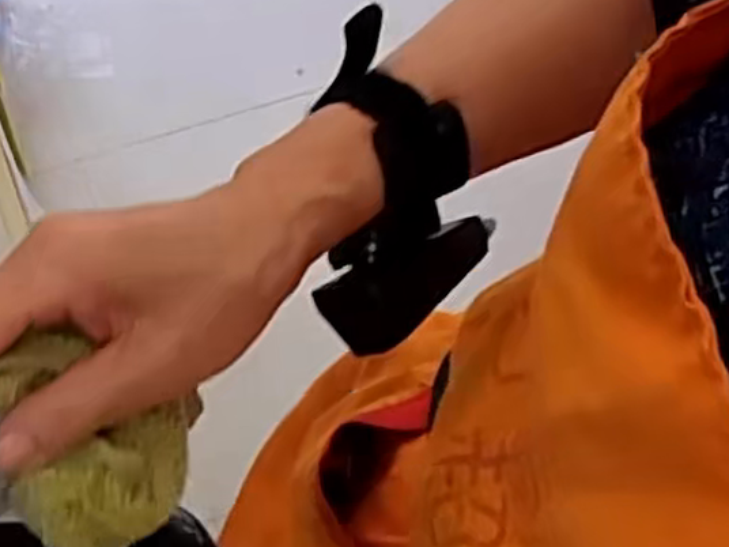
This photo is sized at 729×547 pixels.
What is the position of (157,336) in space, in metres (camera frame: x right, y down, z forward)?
(-0.064, 0.019, 0.283)

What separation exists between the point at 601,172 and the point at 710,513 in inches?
2.95

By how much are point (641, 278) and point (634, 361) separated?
0.02 metres

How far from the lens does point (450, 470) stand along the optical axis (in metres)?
0.33

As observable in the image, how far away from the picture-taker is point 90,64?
1503mm

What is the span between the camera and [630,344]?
224 millimetres

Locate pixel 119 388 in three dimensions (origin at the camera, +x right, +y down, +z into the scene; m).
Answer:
(-0.075, 0.035, 0.280)

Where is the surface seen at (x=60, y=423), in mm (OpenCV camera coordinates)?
(-93, 46, 277)

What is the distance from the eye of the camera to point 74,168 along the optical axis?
1.42m

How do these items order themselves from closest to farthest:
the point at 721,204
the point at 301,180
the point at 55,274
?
the point at 721,204 → the point at 55,274 → the point at 301,180

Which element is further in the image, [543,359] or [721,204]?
[543,359]

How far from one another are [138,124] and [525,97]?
133.0 cm

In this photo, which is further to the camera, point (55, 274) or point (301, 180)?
point (301, 180)

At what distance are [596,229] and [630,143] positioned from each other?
23 millimetres

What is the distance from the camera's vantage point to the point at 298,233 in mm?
308

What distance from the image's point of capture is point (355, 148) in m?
0.32

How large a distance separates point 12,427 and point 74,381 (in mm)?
24

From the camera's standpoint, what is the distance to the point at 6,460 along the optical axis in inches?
10.93

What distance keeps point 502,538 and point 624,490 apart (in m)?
0.08

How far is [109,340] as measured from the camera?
28.8 cm

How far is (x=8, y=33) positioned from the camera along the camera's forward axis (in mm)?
1376

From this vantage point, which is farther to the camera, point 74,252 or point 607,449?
point 74,252

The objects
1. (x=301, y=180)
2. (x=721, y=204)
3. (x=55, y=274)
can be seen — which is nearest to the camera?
(x=721, y=204)
